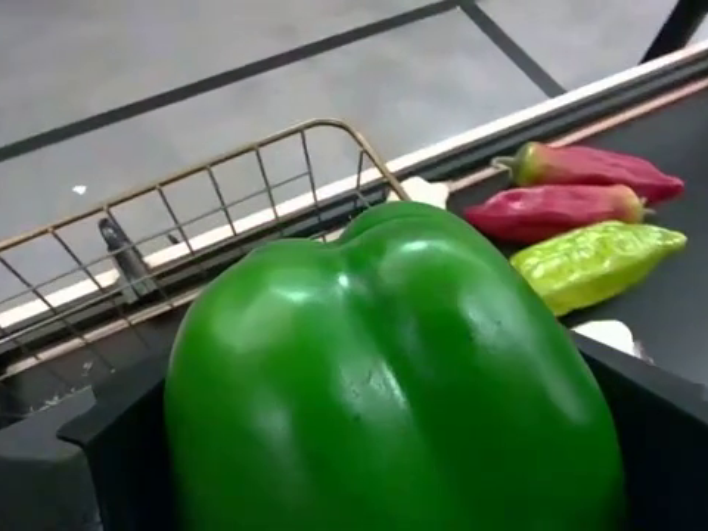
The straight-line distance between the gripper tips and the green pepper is 4.5 centimeters.
